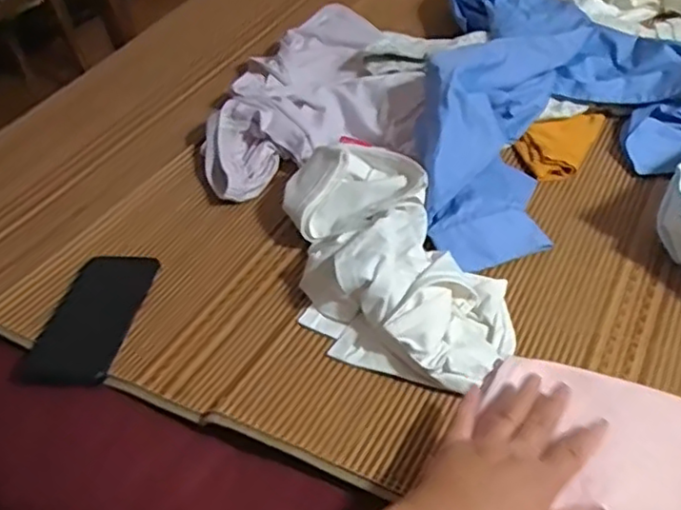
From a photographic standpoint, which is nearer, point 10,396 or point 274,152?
point 10,396

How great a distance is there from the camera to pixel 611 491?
434 mm

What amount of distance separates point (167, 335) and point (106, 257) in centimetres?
14.9

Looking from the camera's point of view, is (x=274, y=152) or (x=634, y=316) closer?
(x=634, y=316)

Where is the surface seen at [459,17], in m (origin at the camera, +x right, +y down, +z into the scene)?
(0.181, -0.361, 0.983)

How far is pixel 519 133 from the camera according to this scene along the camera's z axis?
0.80m

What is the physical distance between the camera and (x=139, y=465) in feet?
1.79

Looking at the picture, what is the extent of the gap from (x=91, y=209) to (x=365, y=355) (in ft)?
1.36

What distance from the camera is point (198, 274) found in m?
0.69

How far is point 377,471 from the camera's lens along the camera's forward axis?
0.50m

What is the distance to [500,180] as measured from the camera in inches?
28.04

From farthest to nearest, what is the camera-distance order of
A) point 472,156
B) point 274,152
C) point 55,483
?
point 274,152, point 472,156, point 55,483

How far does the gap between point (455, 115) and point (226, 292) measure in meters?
0.31

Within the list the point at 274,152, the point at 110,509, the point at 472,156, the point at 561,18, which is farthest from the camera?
the point at 561,18

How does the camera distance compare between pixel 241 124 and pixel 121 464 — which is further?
pixel 241 124

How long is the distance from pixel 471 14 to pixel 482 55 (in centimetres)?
25.6

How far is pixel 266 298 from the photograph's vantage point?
653mm

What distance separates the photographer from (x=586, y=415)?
47.9 centimetres

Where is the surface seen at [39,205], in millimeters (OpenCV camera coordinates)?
(-370, -60, 820)

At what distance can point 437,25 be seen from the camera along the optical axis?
1143 millimetres

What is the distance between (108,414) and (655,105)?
2.299 feet

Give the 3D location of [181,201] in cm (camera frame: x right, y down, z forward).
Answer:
(-19.1, -6.5, 79.5)

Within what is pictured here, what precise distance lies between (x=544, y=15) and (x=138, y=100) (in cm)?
59.9
